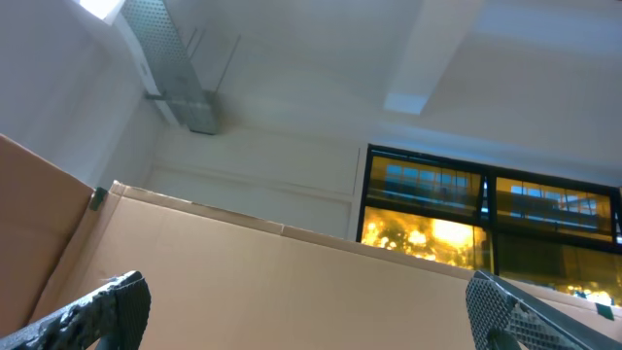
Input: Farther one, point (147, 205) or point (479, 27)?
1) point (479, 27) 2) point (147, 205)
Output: 1)
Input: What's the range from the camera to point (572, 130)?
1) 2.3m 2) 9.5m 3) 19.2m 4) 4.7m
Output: 1)
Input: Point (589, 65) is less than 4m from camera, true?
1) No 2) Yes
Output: 2)
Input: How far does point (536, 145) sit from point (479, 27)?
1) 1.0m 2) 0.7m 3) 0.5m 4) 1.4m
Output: 1)
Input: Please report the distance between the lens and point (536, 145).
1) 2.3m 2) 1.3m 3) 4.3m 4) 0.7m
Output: 1)
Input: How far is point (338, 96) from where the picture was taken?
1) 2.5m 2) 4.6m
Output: 1)
